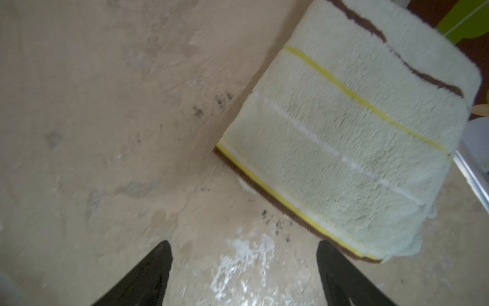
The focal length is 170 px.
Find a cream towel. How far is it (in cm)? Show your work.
Location: (343, 134)
Edge pixels: (302, 218), (432, 29)
Apparent size = √((432 − 302)² + (218 − 29)²) = 229 px
Actual size ≈ 19.8 cm
Depth = focal length × actual size / apparent size = 170 × 19.8 / 229 = 14.7 cm
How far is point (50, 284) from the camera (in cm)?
15.2
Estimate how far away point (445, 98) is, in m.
0.149
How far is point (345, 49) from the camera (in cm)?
15.2
